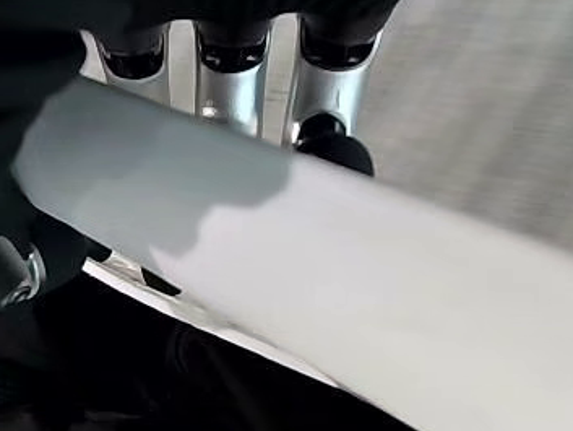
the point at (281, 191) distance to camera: 3 inches
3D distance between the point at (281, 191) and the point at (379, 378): 1 inch
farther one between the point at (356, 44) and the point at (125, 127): The point at (356, 44)
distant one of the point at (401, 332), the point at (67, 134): The point at (67, 134)
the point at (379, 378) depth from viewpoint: 3 inches
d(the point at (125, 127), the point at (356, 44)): 2 inches
